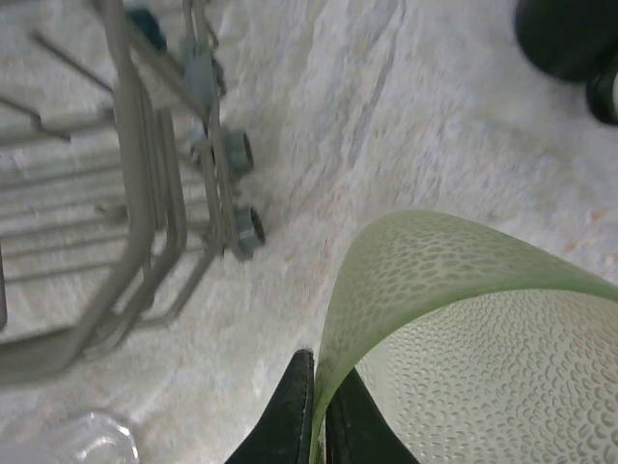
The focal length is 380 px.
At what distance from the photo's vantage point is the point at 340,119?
0.805 ft

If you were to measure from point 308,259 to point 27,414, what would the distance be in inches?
8.16

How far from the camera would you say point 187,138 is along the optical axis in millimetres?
248

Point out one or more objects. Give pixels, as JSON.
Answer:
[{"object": "dimpled green cup", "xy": [463, 319]}]

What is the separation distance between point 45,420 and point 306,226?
0.686ft

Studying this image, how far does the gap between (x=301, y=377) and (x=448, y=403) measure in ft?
0.238

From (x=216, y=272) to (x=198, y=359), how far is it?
0.184ft

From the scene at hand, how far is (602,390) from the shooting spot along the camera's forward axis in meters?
0.110

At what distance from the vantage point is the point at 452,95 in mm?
243

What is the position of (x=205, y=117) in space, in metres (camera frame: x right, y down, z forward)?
(-0.047, -0.051, 0.166)

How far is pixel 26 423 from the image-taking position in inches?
9.49

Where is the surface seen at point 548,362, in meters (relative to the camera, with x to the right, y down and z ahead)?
(0.074, 0.041, 0.117)

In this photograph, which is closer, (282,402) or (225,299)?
(282,402)

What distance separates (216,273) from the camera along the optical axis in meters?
0.242

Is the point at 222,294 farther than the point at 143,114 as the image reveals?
Yes

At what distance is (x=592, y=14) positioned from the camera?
188 millimetres

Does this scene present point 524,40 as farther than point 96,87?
No

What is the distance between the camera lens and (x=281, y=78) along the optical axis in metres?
0.249
